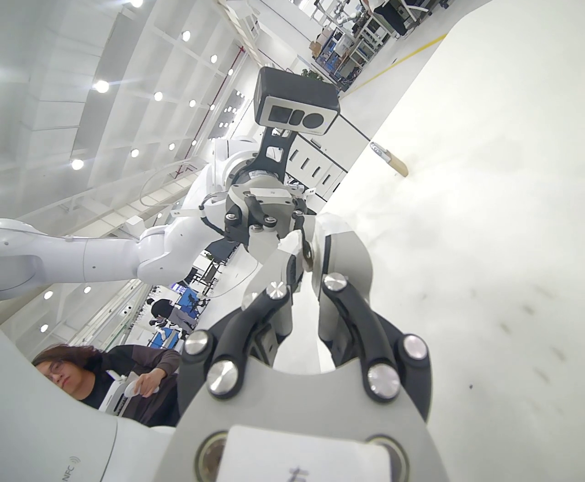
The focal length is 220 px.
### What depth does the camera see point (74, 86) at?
2.65 m.

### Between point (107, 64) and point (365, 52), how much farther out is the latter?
1.60 m.

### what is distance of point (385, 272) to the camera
0.24 m.

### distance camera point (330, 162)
2.00 m.

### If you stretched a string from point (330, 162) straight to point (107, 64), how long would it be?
3.62 m.

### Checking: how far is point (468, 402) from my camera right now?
0.12 m.

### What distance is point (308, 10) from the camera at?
4.38 m.

